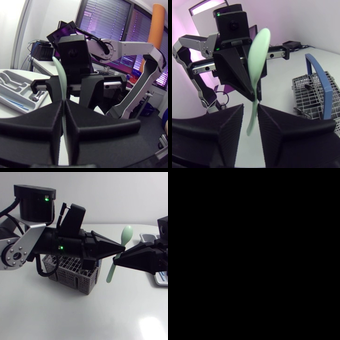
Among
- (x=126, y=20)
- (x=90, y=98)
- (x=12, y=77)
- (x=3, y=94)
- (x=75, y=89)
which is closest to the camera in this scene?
(x=90, y=98)

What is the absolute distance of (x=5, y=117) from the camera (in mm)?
339

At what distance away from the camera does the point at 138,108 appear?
5.628 ft

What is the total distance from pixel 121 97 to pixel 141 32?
1720 millimetres

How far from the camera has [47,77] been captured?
2.866ft

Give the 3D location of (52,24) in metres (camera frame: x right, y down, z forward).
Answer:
(-0.607, -1.195, 1.825)

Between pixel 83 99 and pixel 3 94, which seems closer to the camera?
pixel 83 99

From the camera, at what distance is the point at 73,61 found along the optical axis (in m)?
0.167

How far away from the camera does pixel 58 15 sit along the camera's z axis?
1764 millimetres

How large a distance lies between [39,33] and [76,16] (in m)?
0.841

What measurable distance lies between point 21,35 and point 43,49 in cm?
49.9

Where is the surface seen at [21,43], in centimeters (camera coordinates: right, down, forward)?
(-51.6, -34.5, 73.0)

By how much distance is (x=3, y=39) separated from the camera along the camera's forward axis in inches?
29.99

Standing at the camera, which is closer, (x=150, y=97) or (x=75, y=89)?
(x=75, y=89)

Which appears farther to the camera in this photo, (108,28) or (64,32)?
(108,28)

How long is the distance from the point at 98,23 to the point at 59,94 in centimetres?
237.0

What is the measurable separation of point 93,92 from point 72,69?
0.174ft

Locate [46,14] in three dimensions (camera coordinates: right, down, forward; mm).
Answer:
(-709, -1423, 1711)

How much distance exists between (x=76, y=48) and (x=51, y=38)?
2.71 inches

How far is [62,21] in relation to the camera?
102.3 cm

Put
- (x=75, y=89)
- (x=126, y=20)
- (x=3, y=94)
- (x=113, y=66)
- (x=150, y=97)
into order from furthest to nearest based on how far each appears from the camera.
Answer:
(x=150, y=97) → (x=126, y=20) → (x=113, y=66) → (x=3, y=94) → (x=75, y=89)

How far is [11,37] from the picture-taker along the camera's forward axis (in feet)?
2.902

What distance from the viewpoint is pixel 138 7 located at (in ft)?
6.140
